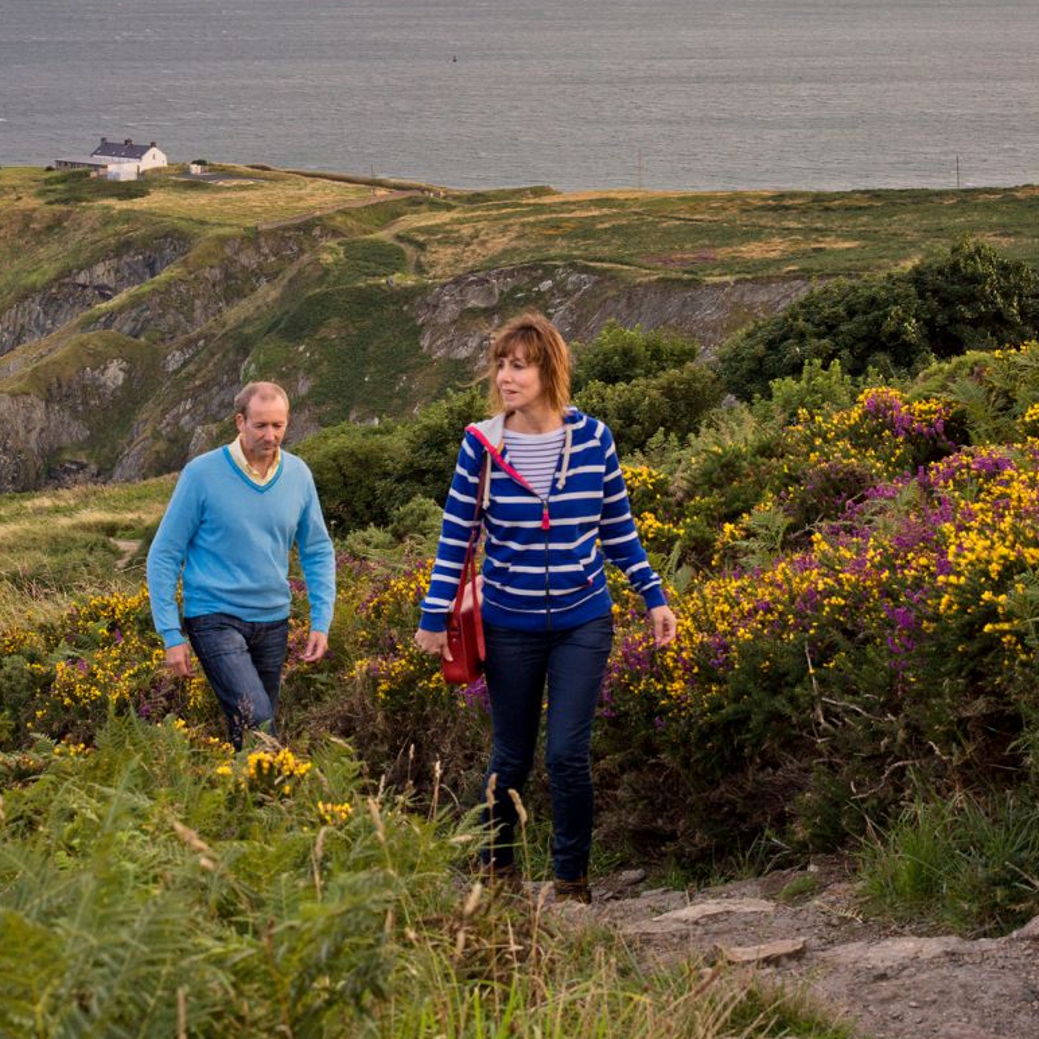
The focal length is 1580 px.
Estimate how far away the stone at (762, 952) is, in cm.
532.4
